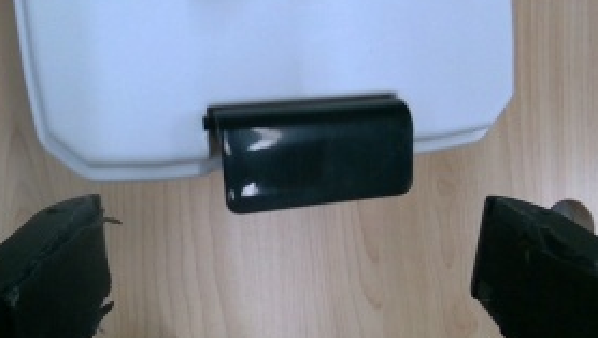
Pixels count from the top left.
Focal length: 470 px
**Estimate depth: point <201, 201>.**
29.3 cm

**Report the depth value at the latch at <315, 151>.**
15.4 cm

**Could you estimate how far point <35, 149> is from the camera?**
26.4 cm

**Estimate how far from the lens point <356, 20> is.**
16.8 cm

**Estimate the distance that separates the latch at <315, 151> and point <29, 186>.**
19.8 cm

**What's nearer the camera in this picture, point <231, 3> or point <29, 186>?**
point <231, 3>

